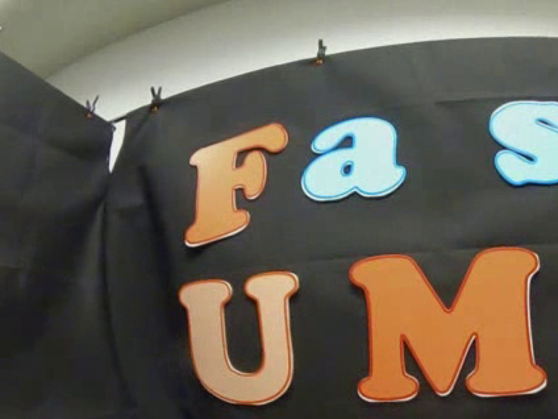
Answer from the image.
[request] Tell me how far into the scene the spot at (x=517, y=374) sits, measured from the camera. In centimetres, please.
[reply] 59.7 centimeters
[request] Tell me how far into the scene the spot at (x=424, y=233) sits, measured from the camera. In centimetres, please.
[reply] 76.5 centimeters
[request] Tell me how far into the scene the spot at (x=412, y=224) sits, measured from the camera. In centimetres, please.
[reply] 78.4 centimeters
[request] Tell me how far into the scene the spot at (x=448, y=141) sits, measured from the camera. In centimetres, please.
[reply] 83.7 centimeters
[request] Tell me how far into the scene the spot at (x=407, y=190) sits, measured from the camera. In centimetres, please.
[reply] 82.5 centimeters
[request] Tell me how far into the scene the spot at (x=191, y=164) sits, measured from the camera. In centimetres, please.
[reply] 106.2 centimeters
